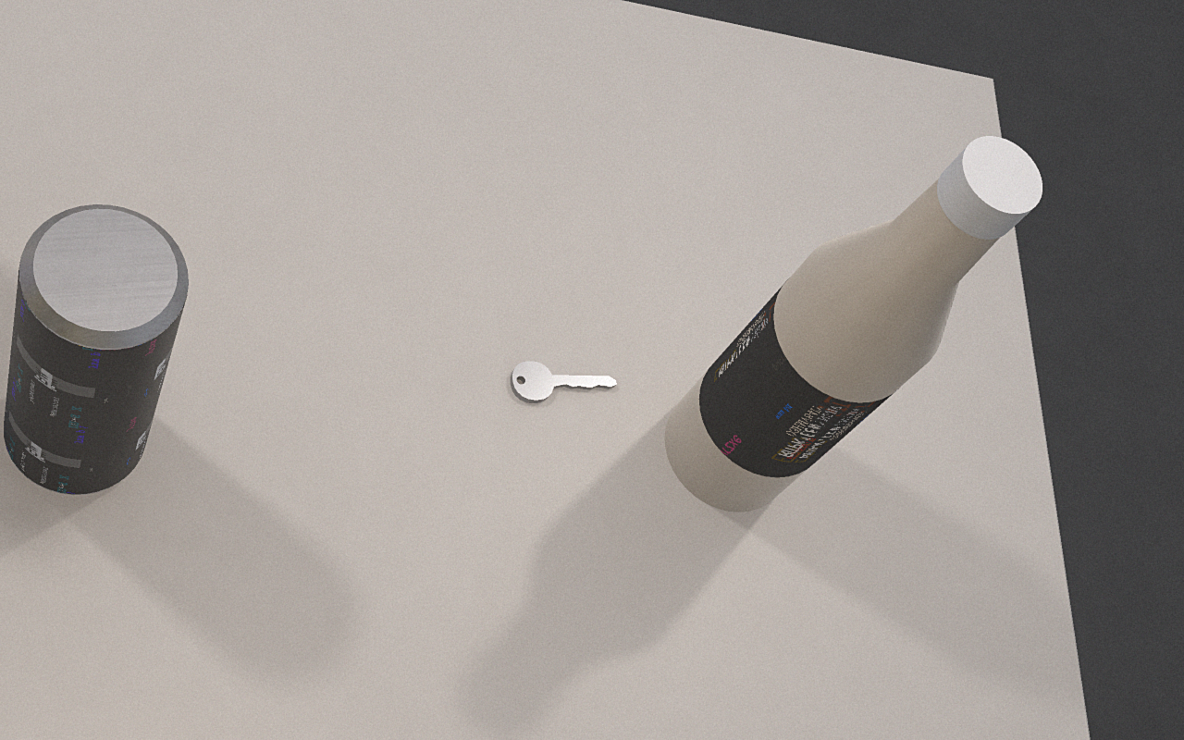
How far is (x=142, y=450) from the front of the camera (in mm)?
661

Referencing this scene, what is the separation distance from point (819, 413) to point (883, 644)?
0.451ft

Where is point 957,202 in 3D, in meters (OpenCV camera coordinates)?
(0.121, -0.055, 0.569)

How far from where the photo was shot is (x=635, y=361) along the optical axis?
2.518 ft

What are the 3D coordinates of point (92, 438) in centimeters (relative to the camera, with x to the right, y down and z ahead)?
(-17.6, 2.4, 60.8)

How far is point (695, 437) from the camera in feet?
2.381

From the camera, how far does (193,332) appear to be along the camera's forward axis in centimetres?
70.3

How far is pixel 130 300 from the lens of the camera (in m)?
0.553

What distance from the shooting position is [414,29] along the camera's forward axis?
2.649 ft

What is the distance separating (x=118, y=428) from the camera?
0.608m

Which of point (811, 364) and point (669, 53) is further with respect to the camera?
point (669, 53)

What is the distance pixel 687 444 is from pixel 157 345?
252 mm

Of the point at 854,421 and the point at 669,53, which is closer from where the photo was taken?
the point at 854,421

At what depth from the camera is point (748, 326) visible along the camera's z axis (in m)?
0.689

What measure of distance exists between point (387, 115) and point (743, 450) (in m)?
0.228

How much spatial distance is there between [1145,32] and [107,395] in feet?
5.739

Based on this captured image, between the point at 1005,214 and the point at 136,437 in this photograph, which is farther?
the point at 136,437
